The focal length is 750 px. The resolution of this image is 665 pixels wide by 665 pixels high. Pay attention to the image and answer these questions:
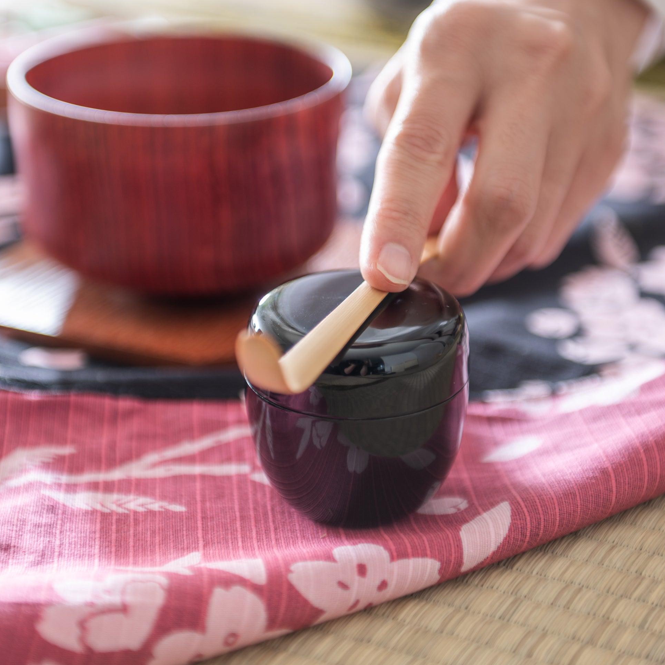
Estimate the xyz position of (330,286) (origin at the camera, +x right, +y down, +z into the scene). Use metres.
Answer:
(0.00, -0.02, 0.33)

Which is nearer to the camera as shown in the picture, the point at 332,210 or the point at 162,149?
the point at 162,149

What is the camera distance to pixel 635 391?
400mm

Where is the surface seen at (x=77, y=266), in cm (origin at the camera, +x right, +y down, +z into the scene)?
(-16, -4, 47)

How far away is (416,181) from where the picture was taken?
1.19 ft

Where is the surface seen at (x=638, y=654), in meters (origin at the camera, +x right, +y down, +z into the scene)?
(0.11, 0.12, 0.28)

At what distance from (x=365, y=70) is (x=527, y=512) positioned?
26.4 inches

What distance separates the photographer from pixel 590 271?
550 mm

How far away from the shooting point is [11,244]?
0.59 m

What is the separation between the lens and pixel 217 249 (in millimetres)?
447

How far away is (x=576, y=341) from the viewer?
47 cm

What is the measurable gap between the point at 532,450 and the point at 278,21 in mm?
870

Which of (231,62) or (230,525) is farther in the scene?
(231,62)

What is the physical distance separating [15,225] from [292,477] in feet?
1.36

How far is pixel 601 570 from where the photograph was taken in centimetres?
32

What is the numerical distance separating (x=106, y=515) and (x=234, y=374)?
0.40 feet

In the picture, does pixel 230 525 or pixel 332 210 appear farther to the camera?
pixel 332 210

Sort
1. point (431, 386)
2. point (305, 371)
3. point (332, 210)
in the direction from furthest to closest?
point (332, 210) > point (431, 386) > point (305, 371)

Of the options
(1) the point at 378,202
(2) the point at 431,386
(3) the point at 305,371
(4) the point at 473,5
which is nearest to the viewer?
(3) the point at 305,371

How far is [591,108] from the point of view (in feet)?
1.47

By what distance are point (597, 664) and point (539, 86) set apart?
0.96 ft

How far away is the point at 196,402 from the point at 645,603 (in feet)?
0.80

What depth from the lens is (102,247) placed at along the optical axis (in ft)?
1.48
